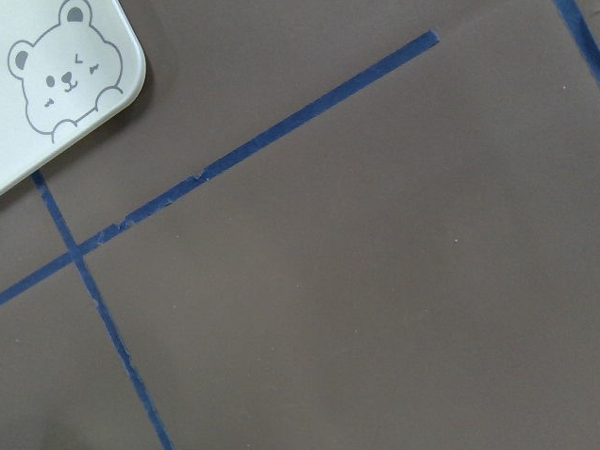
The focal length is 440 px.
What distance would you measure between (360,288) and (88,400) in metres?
0.261

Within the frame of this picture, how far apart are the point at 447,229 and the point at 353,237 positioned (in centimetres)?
6.3

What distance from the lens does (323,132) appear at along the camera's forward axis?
1.003 feet

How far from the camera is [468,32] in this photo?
276 mm

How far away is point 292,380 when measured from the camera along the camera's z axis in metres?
0.329

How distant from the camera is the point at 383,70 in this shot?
292 millimetres

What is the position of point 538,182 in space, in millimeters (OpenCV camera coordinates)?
(150, -27, 274)

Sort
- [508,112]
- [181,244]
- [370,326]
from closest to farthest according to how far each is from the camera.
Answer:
1. [508,112]
2. [370,326]
3. [181,244]

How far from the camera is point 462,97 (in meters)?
0.280

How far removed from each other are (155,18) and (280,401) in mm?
307

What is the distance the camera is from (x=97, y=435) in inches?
14.98

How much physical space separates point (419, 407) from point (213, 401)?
158 mm

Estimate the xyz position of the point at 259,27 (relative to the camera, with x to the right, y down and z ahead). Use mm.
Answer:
(-29, -141, 311)

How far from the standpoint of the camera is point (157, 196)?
34.4 centimetres

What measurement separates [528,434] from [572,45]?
0.249 meters

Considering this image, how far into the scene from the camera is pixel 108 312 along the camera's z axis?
36.6 centimetres

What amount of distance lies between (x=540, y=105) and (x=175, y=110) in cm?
25.2

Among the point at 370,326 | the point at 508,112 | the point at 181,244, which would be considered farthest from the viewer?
the point at 181,244

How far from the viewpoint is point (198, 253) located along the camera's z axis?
33.9 cm

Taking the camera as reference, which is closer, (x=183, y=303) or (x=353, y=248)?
(x=353, y=248)

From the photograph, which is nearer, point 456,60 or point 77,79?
point 456,60

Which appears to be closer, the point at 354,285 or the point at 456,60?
the point at 456,60

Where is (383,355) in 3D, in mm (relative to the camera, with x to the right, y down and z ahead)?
(59, 92, 309)
